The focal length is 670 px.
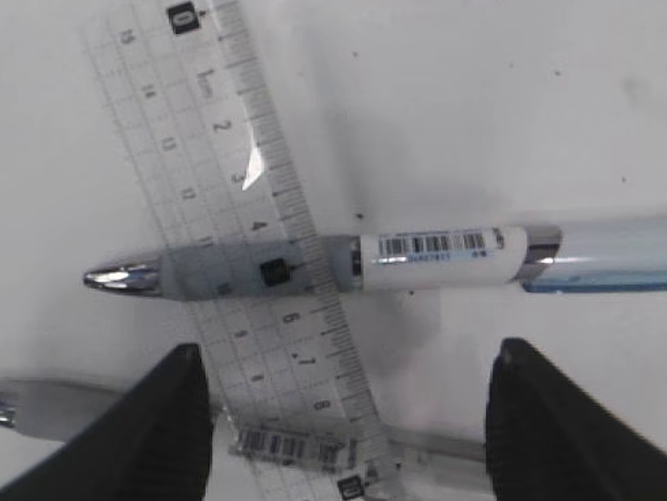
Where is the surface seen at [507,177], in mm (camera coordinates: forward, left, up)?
(140, -37, 15)

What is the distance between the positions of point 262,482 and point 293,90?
8.3 cm

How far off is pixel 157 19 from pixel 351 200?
0.169 ft

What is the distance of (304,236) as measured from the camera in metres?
0.133

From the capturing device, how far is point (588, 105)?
136 millimetres

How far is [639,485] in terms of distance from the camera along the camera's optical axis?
0.075m

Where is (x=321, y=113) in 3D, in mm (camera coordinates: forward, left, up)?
(136, 2, 28)

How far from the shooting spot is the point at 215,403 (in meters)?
0.148

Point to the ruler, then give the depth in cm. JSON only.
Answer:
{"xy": [242, 233], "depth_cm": 13.2}

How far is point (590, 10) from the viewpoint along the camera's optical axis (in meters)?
0.132

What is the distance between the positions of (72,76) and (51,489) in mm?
86

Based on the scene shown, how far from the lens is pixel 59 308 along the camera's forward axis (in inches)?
5.74

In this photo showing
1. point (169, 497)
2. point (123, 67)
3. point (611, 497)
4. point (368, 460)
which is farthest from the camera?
point (368, 460)

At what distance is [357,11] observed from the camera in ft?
0.431

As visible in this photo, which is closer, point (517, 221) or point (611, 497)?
point (611, 497)

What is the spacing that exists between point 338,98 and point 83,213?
58 millimetres

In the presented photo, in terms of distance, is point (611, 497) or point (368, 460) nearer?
point (611, 497)

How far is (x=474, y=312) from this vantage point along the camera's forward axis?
0.483 feet
